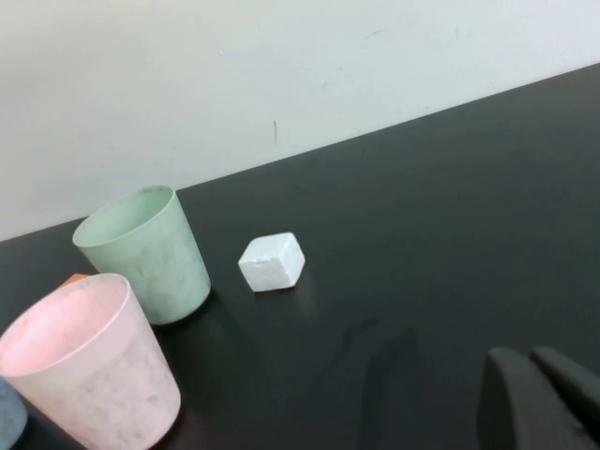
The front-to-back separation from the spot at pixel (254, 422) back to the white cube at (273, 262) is 81 mm.
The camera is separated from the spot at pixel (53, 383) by 277 mm.
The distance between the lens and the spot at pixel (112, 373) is 289 mm.
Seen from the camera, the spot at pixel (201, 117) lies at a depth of 623 mm.
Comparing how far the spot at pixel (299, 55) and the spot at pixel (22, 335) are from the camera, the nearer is the spot at pixel (22, 335).
